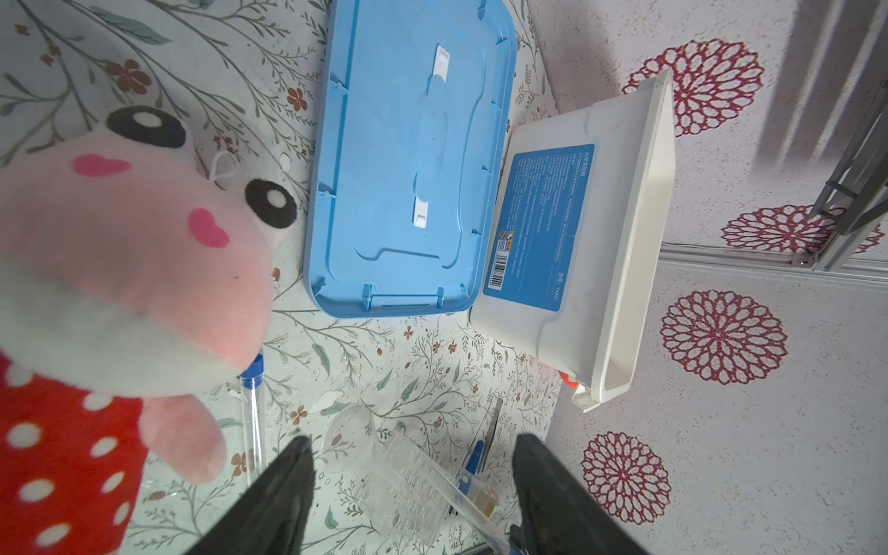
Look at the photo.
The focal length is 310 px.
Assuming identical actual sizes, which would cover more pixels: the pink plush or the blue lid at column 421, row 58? The pink plush.
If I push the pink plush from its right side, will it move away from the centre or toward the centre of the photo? Away from the centre.
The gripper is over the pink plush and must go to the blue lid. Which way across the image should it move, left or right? Right.
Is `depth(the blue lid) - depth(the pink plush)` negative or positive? Positive.
